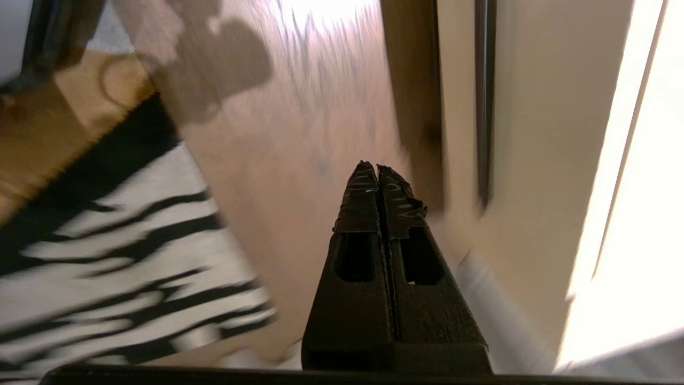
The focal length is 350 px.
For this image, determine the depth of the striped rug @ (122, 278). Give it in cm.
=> 71.0 centimeters
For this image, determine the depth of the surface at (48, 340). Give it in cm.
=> 75.0 centimeters
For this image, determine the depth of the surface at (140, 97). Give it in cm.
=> 55.8 centimeters
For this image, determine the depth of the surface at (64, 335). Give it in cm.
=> 75.3 centimeters
